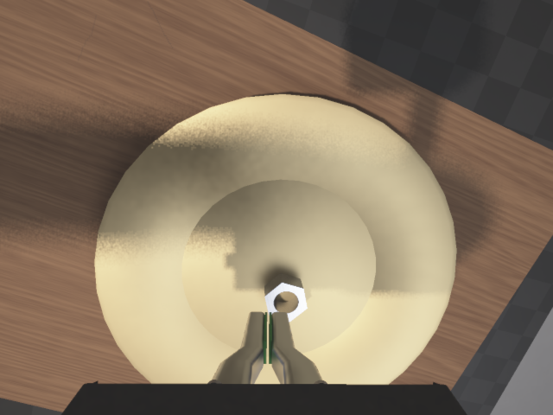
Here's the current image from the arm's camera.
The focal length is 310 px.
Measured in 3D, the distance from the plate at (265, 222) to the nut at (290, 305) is 6.1 centimeters.
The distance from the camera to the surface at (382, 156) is 18.3 centimeters.
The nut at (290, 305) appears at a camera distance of 21.0 centimeters.
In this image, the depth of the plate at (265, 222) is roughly 19.9 centimeters.
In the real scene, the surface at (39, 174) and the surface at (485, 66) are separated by 28.0 centimeters, point to point.
